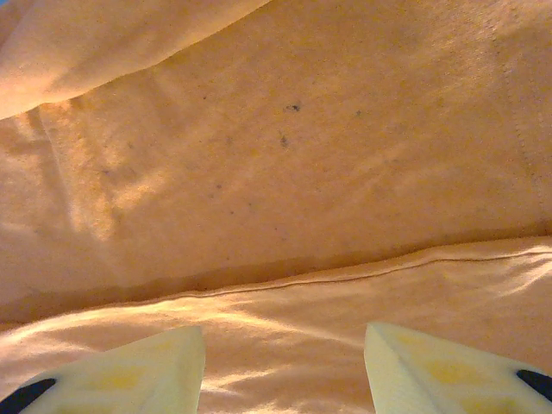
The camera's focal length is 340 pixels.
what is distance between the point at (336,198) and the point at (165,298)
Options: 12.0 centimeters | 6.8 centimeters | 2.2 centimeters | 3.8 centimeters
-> 12.0 centimeters
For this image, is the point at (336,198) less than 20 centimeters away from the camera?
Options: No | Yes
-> Yes
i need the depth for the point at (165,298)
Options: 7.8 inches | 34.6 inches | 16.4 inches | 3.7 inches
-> 7.8 inches
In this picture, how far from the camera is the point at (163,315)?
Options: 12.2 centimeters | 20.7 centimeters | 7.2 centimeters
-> 20.7 centimeters
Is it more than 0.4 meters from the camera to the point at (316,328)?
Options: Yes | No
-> No
